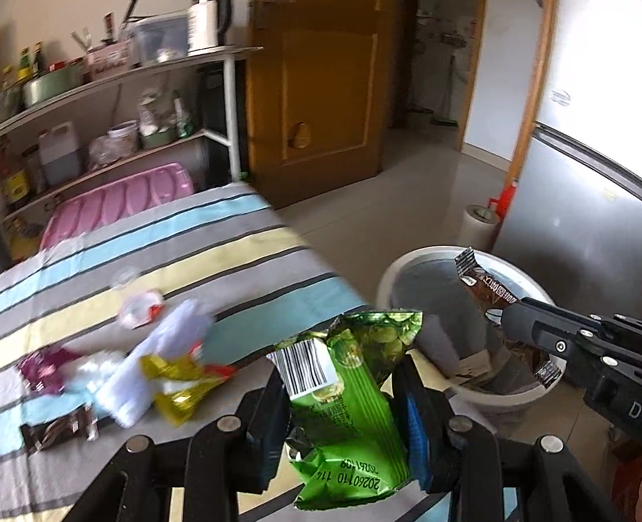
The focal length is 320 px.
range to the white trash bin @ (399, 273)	14.6 inches
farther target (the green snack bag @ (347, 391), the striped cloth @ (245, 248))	The striped cloth
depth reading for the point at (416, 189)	65.7 inches
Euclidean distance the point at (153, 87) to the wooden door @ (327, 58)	27.9 inches
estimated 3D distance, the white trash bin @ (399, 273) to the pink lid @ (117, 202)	35.6 inches
